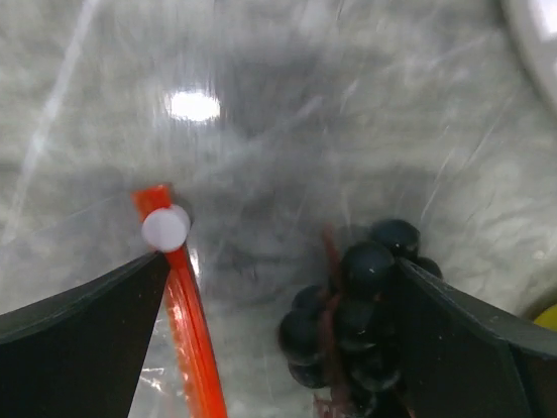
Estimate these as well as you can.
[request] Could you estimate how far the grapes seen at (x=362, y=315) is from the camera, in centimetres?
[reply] 13.6 centimetres
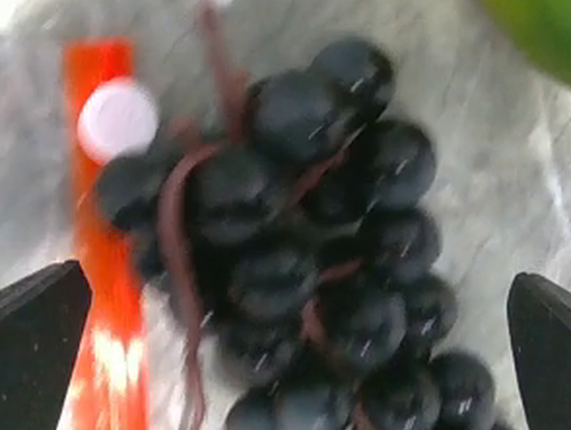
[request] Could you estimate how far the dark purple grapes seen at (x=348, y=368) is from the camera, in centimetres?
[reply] 16.3 centimetres
